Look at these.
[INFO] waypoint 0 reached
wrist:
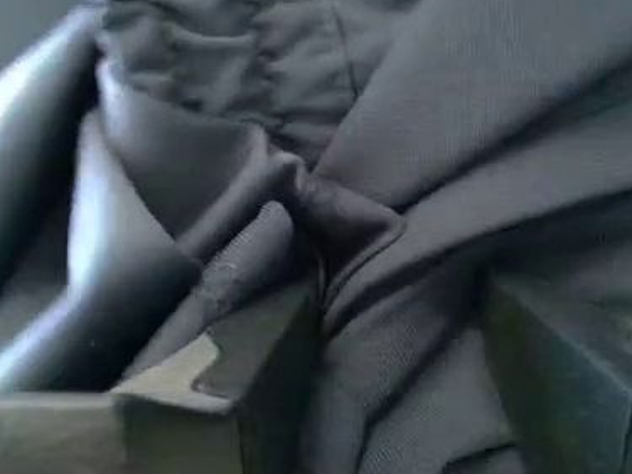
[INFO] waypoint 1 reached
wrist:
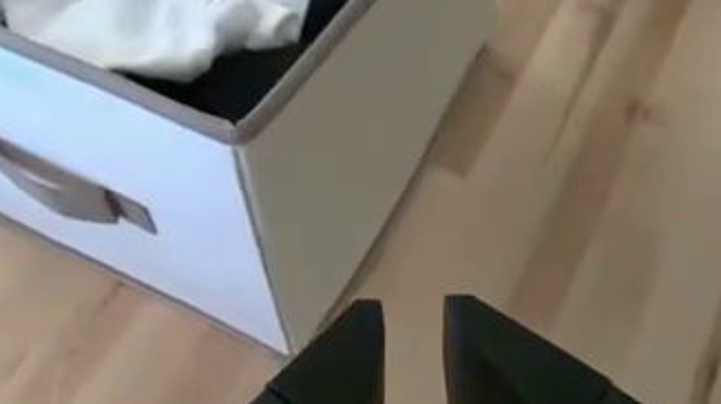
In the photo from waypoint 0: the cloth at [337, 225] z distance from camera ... 0.10m.
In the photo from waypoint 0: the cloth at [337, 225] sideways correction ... Left 0.01m.
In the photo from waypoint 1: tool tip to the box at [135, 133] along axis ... 0.17m.
